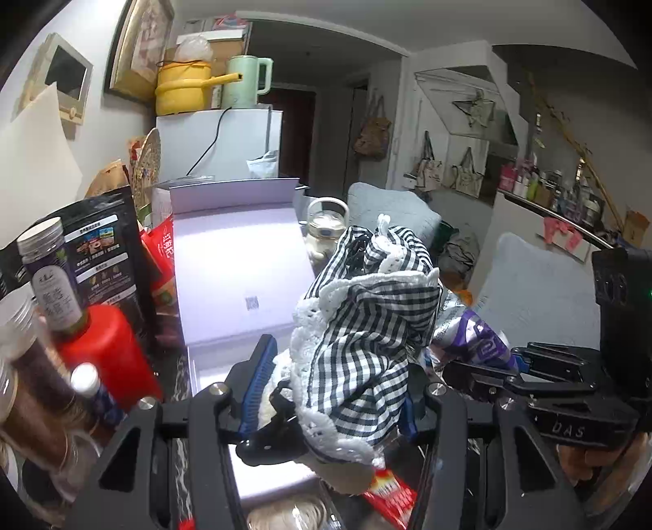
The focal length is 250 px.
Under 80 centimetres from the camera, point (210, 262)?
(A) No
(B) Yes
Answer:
(B)
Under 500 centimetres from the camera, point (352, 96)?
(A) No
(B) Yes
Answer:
(B)
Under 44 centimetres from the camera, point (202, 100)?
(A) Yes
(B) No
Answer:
(B)
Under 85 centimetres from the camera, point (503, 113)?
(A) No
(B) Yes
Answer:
(A)
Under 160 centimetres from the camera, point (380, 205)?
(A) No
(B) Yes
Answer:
(B)
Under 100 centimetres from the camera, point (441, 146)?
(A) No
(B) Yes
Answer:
(A)
